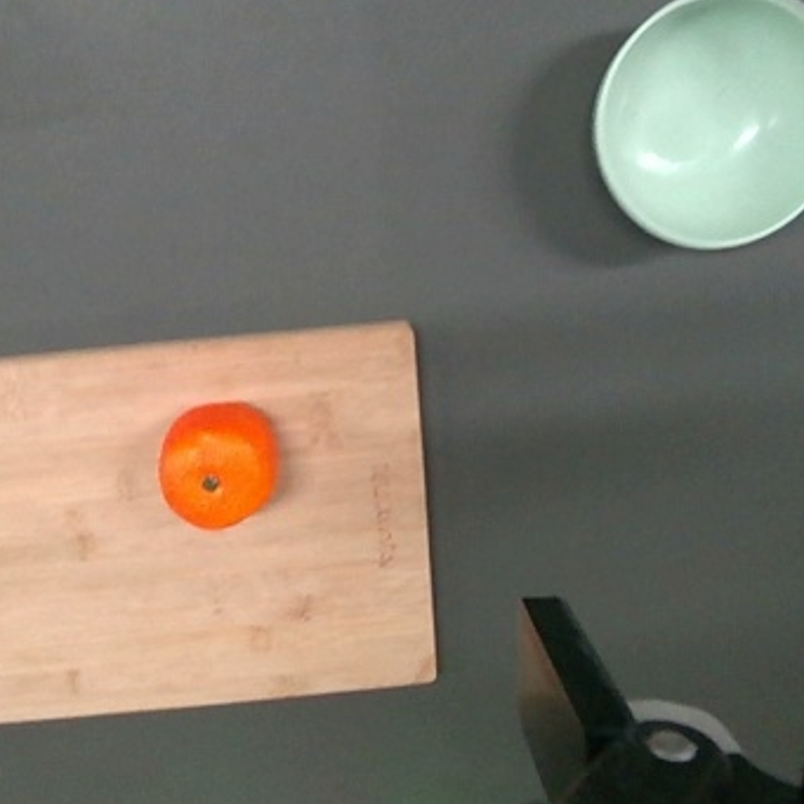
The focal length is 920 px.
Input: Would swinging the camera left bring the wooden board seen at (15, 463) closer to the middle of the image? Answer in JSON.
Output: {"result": "yes"}
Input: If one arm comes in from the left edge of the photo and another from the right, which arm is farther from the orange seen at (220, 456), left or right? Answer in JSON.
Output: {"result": "right"}
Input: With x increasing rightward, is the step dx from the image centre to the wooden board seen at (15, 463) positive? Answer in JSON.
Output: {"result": "no"}
